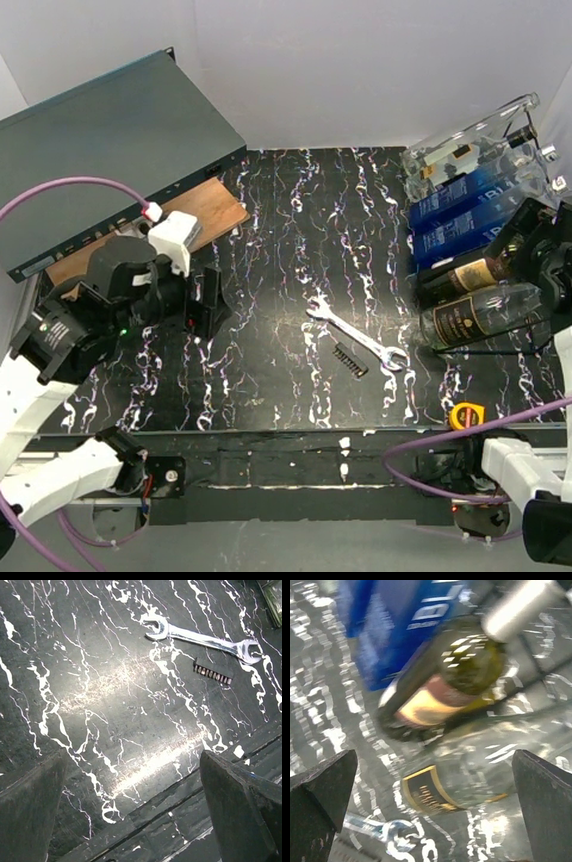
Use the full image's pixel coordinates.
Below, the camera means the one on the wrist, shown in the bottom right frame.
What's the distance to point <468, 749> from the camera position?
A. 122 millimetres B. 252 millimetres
B.
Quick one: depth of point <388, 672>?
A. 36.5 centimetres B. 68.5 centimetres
A.
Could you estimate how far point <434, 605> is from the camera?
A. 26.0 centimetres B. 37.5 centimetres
A.
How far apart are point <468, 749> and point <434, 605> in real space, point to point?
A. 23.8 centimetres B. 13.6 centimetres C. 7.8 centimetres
B.
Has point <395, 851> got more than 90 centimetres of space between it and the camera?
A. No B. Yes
A.
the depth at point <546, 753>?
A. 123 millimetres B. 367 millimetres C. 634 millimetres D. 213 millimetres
D.
